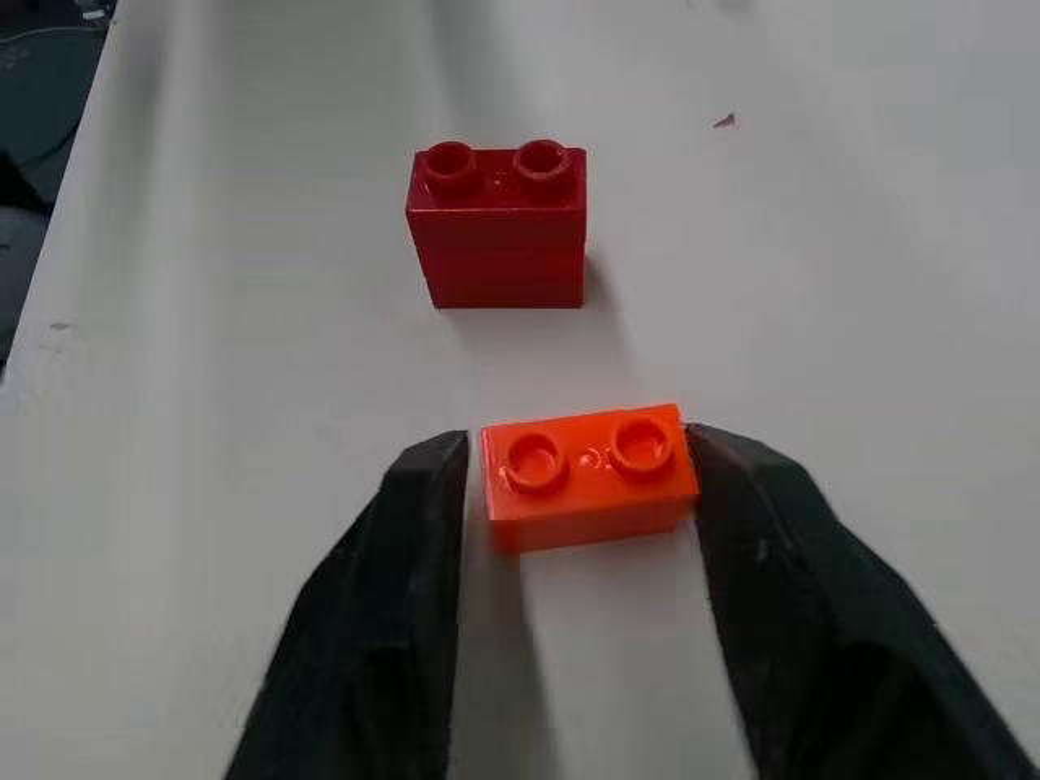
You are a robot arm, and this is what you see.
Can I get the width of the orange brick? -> 2.1 centimeters
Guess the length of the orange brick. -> 3.1 centimeters
